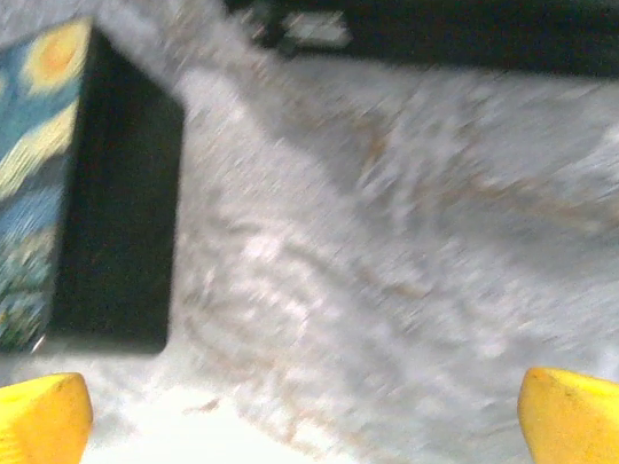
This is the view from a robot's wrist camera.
The camera sees the spot at pixel <553, 403> at a depth of 84 millimeters.
From the viewpoint of this photo, the spot at pixel <454, 151> is 227 millimeters away.
Of the pair the spot at pixel <228, 207> and the spot at pixel <480, 407>, the one farther out is the spot at pixel <228, 207>.
In camera coordinates, the spot at pixel <221, 386> has a depth of 239 millimeters.
